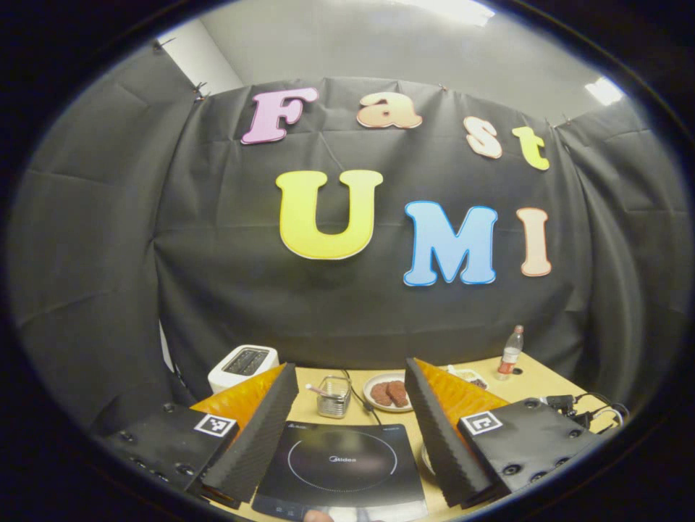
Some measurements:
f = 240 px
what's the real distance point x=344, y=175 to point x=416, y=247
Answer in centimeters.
They're about 38.0cm apart.

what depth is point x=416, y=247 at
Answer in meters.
Around 0.770m.

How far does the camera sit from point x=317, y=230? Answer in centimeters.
Roughly 75.7cm from the viewpoint.

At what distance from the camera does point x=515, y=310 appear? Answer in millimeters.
Somewhere near 763mm.

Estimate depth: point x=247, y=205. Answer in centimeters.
Close to 74.9cm.

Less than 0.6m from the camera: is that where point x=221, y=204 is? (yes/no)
no

